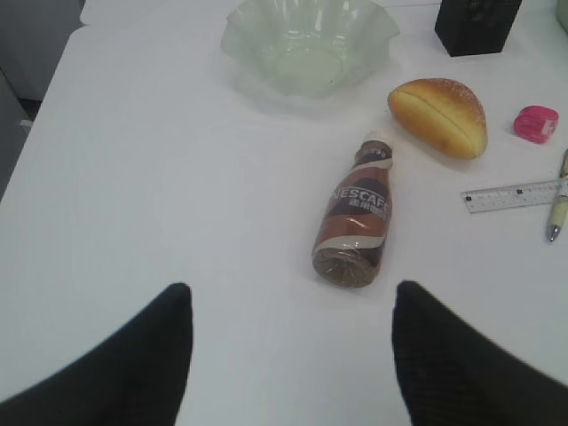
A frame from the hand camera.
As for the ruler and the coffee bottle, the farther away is the ruler.
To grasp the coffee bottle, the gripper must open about 2.1 inches.
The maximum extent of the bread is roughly 4.1 inches.
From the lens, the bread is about 17.6 inches away.
